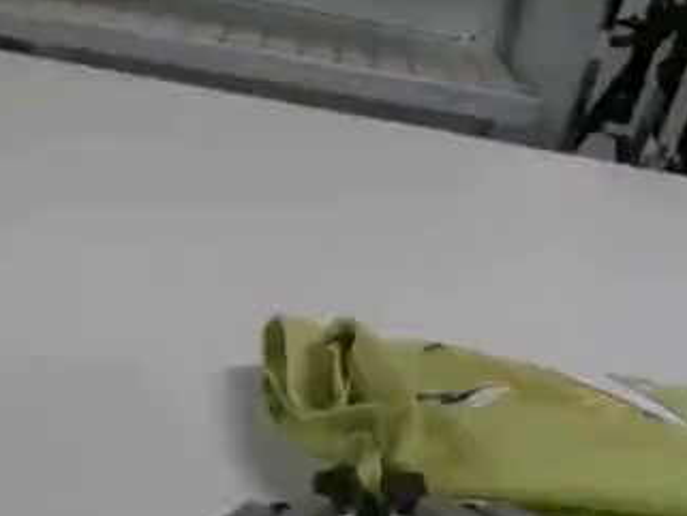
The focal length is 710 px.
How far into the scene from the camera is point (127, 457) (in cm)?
20.8

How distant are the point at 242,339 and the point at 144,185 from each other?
0.462 ft

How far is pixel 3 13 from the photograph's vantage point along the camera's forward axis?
37.99 inches

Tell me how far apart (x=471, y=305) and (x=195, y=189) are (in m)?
0.16

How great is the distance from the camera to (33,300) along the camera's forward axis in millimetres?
268

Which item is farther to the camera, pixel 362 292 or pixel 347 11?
pixel 347 11

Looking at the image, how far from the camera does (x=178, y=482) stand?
204 millimetres

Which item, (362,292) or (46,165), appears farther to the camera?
(46,165)

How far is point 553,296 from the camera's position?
0.34 m

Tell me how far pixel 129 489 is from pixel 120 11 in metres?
0.98

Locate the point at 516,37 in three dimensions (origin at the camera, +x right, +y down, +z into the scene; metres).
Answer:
(0.281, -0.357, 1.191)

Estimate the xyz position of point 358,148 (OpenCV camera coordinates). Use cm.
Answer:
(0.9, -7.1, 47.5)

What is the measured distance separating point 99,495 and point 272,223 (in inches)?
7.53

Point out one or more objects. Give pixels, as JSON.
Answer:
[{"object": "shirt", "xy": [664, 489]}]

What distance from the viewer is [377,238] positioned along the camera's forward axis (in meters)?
0.37

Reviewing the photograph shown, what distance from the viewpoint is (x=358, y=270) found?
0.33 m

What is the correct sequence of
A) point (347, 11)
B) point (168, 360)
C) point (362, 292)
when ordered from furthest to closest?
1. point (347, 11)
2. point (362, 292)
3. point (168, 360)

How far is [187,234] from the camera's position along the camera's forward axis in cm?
33.5
